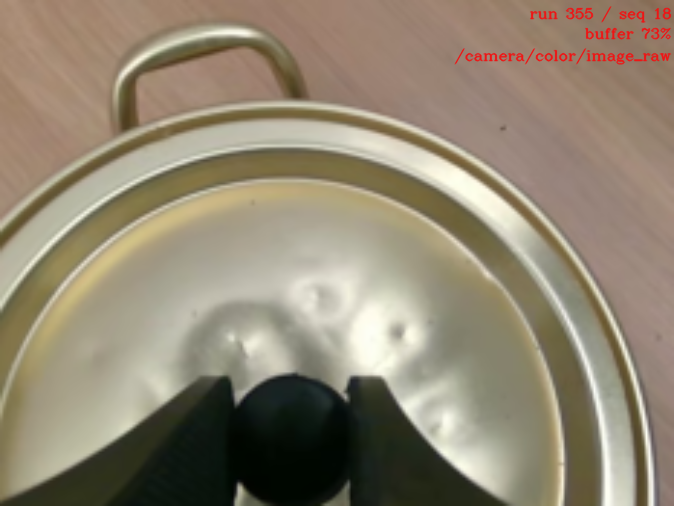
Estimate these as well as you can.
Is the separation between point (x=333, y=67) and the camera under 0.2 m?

no

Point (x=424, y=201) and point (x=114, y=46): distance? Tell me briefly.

Looks like 0.172 m.

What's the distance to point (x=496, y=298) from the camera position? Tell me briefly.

I'd estimate 0.164 m.

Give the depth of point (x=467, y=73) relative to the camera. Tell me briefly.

It's roughly 0.270 m from the lens.

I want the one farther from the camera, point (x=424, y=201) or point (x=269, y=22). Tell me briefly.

I think point (x=269, y=22).

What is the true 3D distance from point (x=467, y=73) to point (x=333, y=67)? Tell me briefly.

Approximately 0.059 m.

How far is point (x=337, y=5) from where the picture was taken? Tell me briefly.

It's roughly 0.278 m from the lens.

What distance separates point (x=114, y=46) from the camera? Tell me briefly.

Somewhere near 0.265 m.

